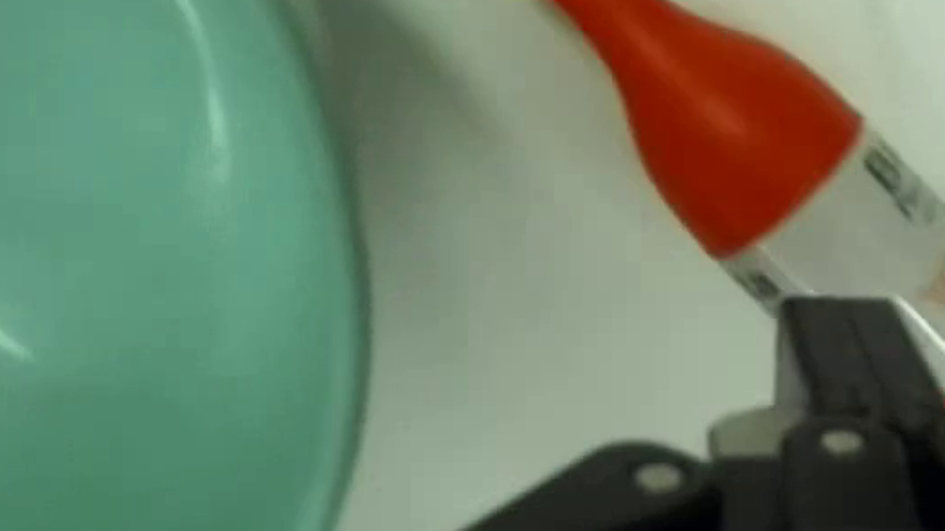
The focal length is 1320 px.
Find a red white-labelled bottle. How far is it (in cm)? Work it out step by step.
Location: (794, 193)
Edge pixels: (709, 251), (852, 109)
Apparent size = √((852 - 709)² + (251 - 109)²) = 202 px
Physical size ≈ 3.1 cm
Distance = focal length × physical size / apparent size = 1320 × 3.1 / 202 = 20.3 cm
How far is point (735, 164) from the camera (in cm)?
19.8
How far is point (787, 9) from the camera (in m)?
0.218
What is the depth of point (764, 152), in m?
0.198
